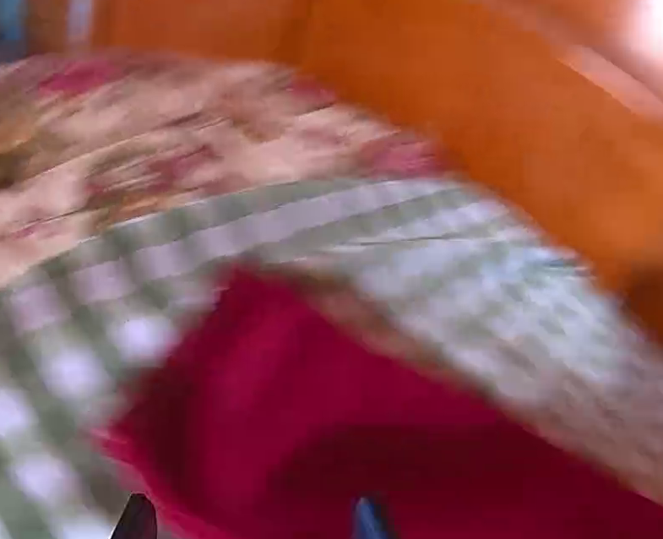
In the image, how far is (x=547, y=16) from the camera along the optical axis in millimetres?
298

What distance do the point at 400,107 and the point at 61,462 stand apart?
359 millimetres

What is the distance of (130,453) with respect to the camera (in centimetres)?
14.4

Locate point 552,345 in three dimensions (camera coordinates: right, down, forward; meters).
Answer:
(0.125, 0.037, 0.273)

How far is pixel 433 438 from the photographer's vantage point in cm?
18.9

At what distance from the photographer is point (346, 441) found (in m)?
0.175

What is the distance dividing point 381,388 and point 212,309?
0.072 metres

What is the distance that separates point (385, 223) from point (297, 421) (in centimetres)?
14.4

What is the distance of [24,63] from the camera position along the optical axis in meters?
0.315

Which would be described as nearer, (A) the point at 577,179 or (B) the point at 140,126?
(B) the point at 140,126

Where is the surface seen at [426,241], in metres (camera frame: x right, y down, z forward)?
(0.054, -0.017, 0.290)

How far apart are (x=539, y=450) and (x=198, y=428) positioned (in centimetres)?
14.3

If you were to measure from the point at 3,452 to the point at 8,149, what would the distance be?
0.176 metres

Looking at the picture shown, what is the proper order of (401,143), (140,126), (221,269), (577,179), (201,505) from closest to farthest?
(201,505)
(221,269)
(140,126)
(577,179)
(401,143)

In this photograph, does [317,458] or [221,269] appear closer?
[317,458]

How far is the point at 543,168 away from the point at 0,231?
33.0 cm

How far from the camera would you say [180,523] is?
0.133 meters

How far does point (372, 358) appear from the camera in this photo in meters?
0.208

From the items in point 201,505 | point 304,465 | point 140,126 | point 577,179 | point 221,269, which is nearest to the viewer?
point 201,505

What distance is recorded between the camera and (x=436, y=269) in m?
0.274

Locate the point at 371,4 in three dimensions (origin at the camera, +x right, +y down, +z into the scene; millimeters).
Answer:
(40, -221, 392)

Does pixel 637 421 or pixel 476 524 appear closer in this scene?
pixel 476 524

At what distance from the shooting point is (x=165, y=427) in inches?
6.11
